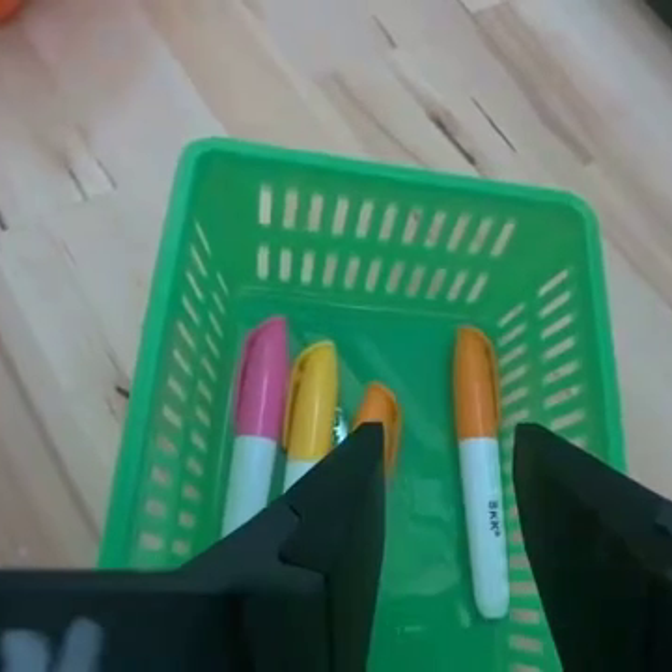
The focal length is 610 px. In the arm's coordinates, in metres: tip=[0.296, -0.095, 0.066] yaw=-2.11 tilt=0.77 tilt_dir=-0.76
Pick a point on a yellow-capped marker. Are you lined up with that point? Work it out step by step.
Yellow-capped marker: at (312, 374)
Where the gripper would land if lowered vertically: (371, 500)
Gap right in the image ≈ -0.021 m
Gap up in the image ≈ 0.034 m
Image right, in the arm's axes = (cos(yaw), sin(yaw)) = (cos(-2.11), sin(-2.11)) = (-0.513, -0.858)
Image up, in the arm's axes = (-sin(yaw), cos(yaw)) = (0.858, -0.513)
Move = gap right * image right + gap up * image up = -0.021 * (-0.513, -0.858) + 0.034 * (0.858, -0.513) = (0.040, 0.001) m
Target = tip + move = (0.296, -0.095) + (0.040, 0.001) = (0.336, -0.094) m
Length of the move = sqrt(0.040^2 + 0.001^2) = 0.040 m
Lined up (within 0.02 m)? 0.040 >= 0.02, so no
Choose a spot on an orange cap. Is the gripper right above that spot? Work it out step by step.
Orange cap: at (475, 364)
Where the gripper would land if lowered vertically: (371, 500)
Gap right in the image ≈ 0.031 m
Gap up in the image ≈ 0.042 m
Image right, in the arm's axes = (cos(yaw), sin(yaw)) = (cos(-2.11), sin(-2.11)) = (-0.513, -0.858)
Image up, in the arm's axes = (-sin(yaw), cos(yaw)) = (0.858, -0.513)
Move = gap right * image right + gap up * image up = 0.031 * (-0.513, -0.858) + 0.042 * (0.858, -0.513) = (0.020, -0.048) m
Target = tip + move = (0.296, -0.095) + (0.020, -0.048) = (0.316, -0.143) m
Length of the move = sqrt(0.020^2 + (-0.048)^2) = 0.052 m
Lined up (within 0.02 m)? 0.052 >= 0.02, so no
